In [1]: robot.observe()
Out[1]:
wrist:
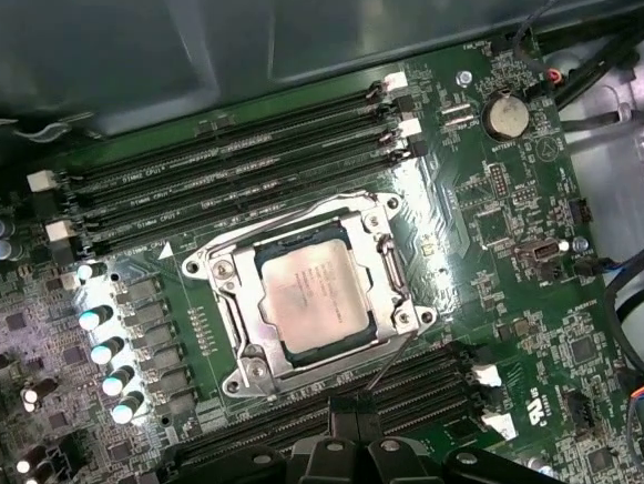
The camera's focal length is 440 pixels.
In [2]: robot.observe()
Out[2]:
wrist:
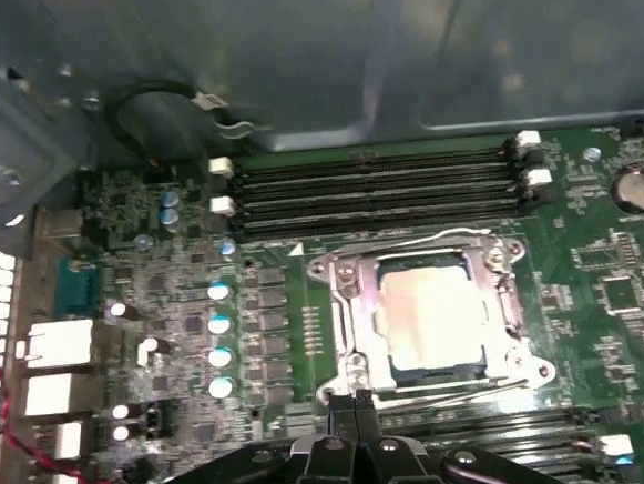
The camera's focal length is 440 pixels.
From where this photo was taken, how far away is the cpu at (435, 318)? Approximately 19.1 centimeters
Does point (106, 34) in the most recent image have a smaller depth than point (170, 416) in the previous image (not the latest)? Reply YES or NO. YES
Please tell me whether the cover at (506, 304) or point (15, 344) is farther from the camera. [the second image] The cover at (506, 304)
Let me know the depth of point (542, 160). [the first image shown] Approximately 21.5 centimeters
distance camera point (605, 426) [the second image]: Approximately 17.6 centimeters
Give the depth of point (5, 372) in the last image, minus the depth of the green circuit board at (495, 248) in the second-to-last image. -5.3 centimeters
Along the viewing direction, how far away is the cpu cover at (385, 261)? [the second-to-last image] Approximately 19.8 centimeters
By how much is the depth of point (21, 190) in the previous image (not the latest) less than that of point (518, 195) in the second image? 2.7 centimeters
